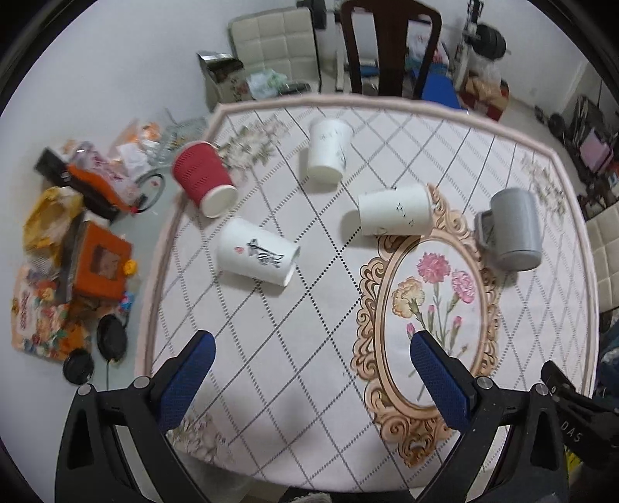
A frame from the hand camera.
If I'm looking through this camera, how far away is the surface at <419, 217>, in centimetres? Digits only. 25.3
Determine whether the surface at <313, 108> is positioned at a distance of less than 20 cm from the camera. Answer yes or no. No.
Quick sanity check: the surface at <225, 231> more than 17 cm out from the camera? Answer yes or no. Yes.
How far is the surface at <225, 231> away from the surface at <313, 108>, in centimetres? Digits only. 33.2
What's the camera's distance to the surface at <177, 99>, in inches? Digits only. 22.9
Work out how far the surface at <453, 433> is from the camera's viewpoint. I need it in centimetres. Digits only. 21.4
